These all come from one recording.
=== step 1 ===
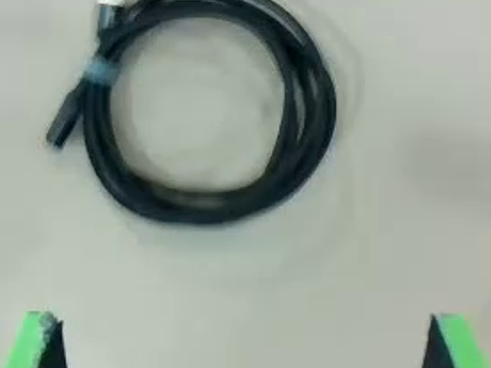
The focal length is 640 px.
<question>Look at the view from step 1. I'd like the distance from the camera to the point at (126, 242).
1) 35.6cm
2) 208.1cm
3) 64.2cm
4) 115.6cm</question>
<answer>1)</answer>
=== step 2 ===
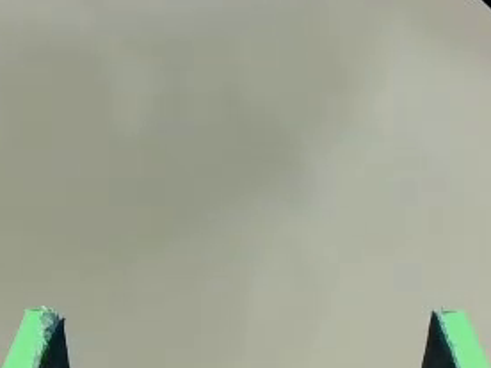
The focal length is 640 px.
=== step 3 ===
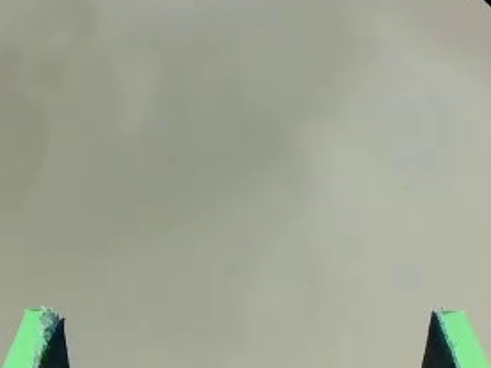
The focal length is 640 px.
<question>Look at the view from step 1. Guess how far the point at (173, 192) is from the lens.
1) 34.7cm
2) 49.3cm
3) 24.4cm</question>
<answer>1)</answer>
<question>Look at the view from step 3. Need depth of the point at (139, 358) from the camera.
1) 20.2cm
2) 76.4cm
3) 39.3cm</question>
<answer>3)</answer>
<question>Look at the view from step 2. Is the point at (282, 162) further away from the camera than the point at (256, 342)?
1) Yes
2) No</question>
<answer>1)</answer>
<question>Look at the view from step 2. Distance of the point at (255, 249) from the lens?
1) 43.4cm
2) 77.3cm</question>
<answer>1)</answer>
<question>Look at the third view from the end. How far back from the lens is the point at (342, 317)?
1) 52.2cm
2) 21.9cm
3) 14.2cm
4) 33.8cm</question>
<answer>4)</answer>
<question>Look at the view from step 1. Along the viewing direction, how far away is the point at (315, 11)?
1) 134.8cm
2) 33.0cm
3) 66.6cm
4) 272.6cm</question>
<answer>2)</answer>
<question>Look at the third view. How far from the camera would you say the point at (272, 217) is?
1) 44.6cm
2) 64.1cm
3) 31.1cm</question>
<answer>1)</answer>
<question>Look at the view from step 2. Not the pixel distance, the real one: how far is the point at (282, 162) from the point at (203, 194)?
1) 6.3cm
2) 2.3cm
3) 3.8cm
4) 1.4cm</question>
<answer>1)</answer>
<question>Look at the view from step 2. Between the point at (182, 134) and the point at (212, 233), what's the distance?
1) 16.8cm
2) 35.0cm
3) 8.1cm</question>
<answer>3)</answer>
